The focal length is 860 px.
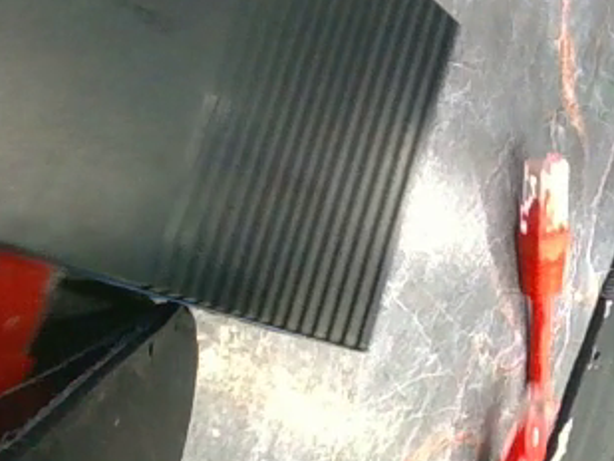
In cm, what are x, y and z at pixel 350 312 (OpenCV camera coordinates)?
(0.8, 1.4, 15.0)

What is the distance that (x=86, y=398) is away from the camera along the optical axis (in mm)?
104

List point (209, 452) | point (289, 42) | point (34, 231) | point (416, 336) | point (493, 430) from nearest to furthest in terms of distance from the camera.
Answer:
point (34, 231)
point (289, 42)
point (209, 452)
point (416, 336)
point (493, 430)

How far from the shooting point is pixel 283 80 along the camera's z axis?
13.1 centimetres

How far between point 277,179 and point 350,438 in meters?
0.089

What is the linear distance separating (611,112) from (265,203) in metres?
0.190

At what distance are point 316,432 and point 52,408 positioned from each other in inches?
3.88

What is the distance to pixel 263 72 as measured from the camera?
0.128 m

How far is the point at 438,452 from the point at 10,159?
0.522 feet

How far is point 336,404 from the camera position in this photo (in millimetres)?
194

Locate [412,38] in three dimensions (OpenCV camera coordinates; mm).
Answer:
(19, -34, 152)

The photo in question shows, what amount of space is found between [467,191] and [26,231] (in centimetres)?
14.0

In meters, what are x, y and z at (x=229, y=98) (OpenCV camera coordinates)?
(-0.011, -0.019, 0.124)

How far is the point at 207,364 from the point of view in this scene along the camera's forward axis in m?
0.164

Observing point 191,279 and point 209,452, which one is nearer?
point 191,279

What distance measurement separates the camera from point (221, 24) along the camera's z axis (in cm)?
12.1

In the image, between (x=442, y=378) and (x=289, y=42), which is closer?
(x=289, y=42)

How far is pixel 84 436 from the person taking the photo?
102mm

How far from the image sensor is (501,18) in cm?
22.4

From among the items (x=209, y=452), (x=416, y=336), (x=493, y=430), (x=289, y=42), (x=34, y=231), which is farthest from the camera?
(x=493, y=430)

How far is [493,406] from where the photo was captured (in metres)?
0.249
